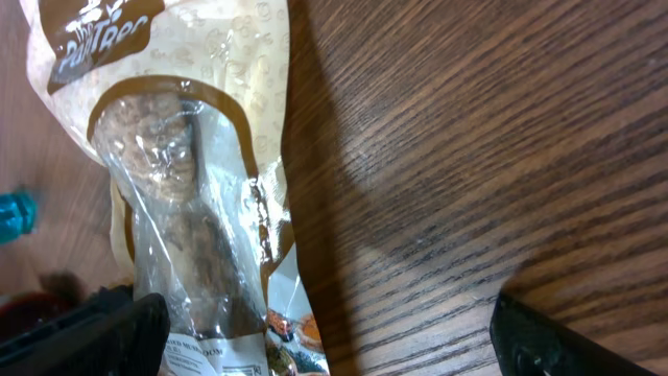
Question: In this image, how far are the gripper's fingertips from the packet? I need it in centimeters.
Answer: 9.4 cm

Question: how far forward must the claw go to be level with the bottle
I need it in centimeters.
Answer: 17.3 cm

Question: In this picture, the bottle is left of the gripper or right?
Answer: left

